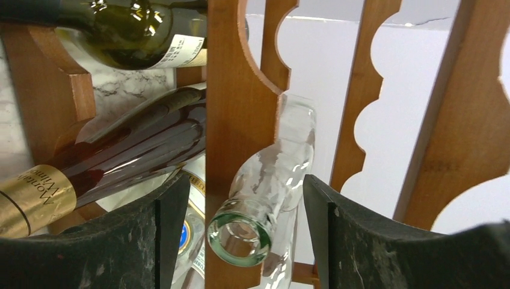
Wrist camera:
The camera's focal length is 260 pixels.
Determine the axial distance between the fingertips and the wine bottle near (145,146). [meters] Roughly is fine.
Around 0.04 meters.
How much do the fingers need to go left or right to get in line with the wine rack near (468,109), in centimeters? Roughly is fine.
Right by 10 centimeters.
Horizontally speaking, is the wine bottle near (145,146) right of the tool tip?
No.
